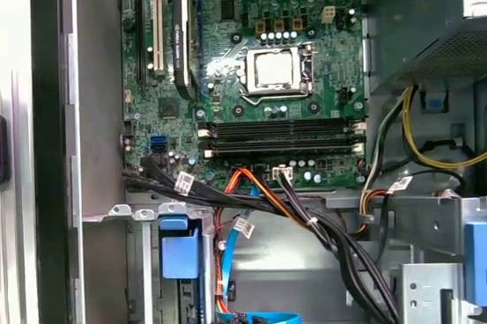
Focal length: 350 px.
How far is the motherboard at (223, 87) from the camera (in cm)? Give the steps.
True span ≈ 24.4 cm
Edge pixels: (123, 87), (364, 87)
Apparent span = 364 − 123 = 241 px
Depth = focal length × true span ÷ apparent span = 350 × 24.4 ÷ 241 = 35.4 cm
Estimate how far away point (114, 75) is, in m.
0.347
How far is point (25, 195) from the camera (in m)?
0.396
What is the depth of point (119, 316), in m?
0.338
